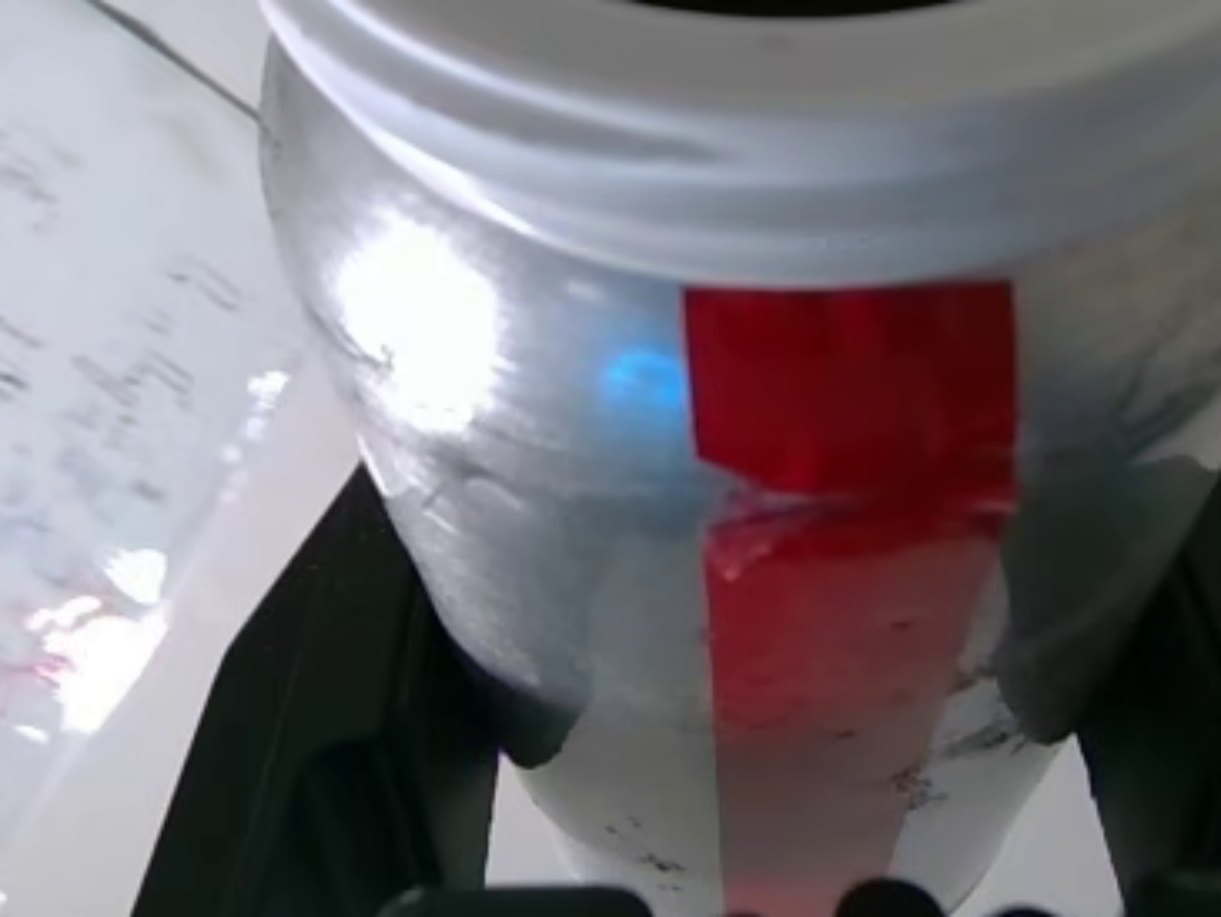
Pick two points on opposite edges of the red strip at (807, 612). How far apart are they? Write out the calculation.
Actual size ≈ 1.3 cm
Opposite edges: (711, 615), (972, 608)
Size in the image = √((972 − 711)² + (615 − 608)²) = 261 px
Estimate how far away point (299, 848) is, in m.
0.076
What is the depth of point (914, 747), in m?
0.079
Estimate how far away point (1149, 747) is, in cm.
9.0
